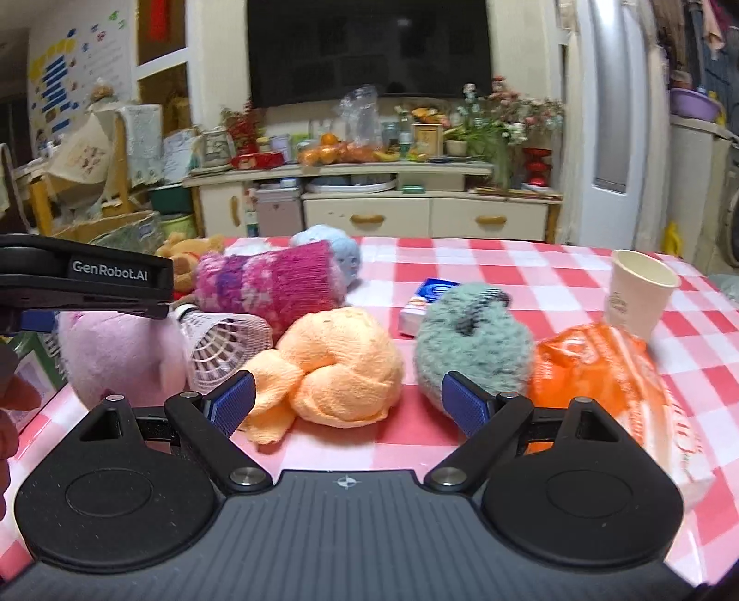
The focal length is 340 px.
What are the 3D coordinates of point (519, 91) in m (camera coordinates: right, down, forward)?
(0.822, -0.976, 1.333)

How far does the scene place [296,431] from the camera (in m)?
0.218

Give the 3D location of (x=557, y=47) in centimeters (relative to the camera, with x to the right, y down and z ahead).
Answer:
(102.4, -120.6, 115.1)

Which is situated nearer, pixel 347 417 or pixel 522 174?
pixel 347 417

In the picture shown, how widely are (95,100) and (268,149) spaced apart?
4.184 feet

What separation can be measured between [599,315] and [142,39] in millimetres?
2449

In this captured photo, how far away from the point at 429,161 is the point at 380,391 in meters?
1.381

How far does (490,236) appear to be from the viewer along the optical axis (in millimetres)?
1400

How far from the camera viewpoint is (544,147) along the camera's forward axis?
4.501 feet

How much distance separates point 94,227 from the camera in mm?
436

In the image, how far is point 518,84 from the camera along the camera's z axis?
1.318 meters

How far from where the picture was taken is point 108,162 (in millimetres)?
1263

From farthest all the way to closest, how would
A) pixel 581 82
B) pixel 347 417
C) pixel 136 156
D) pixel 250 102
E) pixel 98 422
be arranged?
pixel 250 102, pixel 136 156, pixel 581 82, pixel 347 417, pixel 98 422

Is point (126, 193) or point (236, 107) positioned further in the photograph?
point (236, 107)

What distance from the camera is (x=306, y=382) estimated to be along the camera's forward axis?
205 mm

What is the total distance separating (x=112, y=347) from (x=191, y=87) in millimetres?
1940

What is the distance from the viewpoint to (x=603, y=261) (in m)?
0.465
